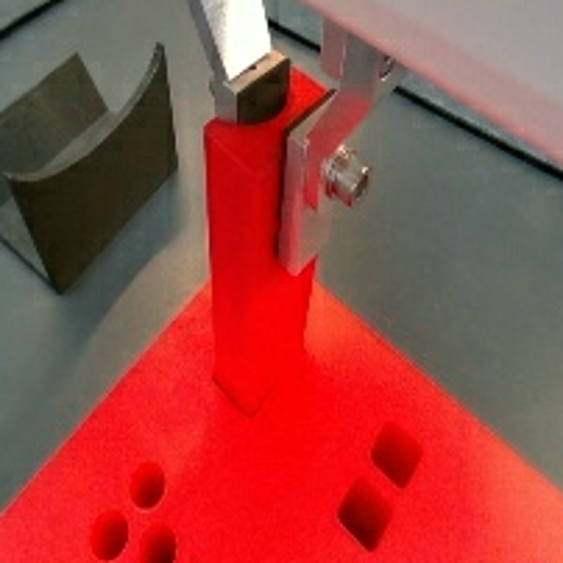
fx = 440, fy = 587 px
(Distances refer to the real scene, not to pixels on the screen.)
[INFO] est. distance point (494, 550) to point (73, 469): 174mm
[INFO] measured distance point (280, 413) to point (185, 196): 176mm
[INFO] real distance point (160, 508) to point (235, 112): 120mm
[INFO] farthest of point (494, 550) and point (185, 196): point (185, 196)
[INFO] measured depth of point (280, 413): 196mm
